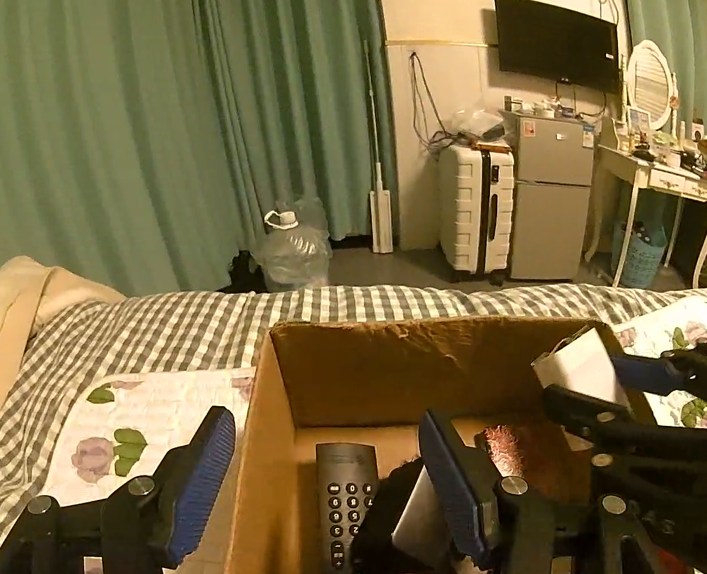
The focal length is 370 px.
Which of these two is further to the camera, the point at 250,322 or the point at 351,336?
the point at 250,322

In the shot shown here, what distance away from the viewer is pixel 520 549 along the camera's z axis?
0.173 ft

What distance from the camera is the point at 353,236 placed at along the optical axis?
7.211 ft

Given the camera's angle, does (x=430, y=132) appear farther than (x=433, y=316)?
Yes

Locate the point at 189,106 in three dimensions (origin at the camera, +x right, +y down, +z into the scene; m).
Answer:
(-0.763, -0.891, 1.499)

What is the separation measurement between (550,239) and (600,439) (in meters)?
1.732

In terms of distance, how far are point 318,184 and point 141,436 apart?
194.2 cm

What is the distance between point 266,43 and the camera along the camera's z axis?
1.655 metres

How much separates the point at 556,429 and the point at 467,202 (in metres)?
1.402

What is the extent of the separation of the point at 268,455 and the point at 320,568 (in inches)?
3.59

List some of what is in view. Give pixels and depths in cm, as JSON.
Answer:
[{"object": "dark power brick", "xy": [386, 520], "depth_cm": 17.1}, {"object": "cardboard box", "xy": [398, 365], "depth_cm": 21.6}, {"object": "white charger", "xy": [581, 371], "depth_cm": 15.5}, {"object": "black remote control", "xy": [344, 545], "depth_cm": 17.7}, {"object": "checked bed", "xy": [147, 323], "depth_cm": 38.0}]

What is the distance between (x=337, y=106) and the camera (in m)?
1.837

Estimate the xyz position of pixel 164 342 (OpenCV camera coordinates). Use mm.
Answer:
(-198, 56, 348)

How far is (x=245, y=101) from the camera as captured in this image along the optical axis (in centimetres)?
179.6

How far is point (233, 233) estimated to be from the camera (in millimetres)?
1989

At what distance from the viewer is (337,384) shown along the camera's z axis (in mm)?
223

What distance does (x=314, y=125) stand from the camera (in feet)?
6.128

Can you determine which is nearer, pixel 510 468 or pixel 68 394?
pixel 510 468
